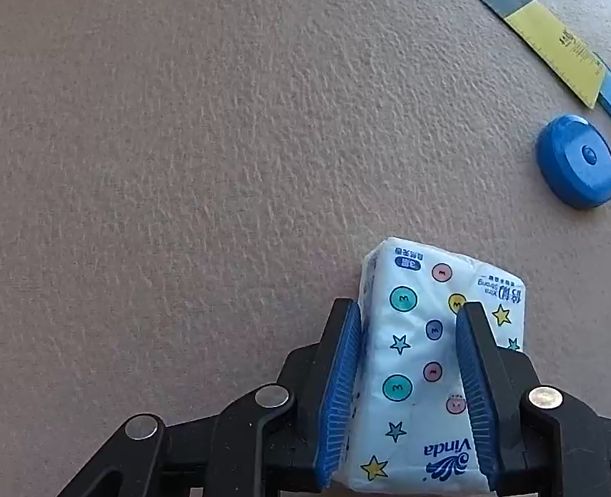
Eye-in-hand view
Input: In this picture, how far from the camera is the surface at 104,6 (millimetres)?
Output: 153
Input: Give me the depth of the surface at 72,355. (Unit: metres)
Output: 0.120
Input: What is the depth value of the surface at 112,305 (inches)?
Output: 5.0
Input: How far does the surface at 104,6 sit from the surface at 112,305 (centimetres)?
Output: 12.2
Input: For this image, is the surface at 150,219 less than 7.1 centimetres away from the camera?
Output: no
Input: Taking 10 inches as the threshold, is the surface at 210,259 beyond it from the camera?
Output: no
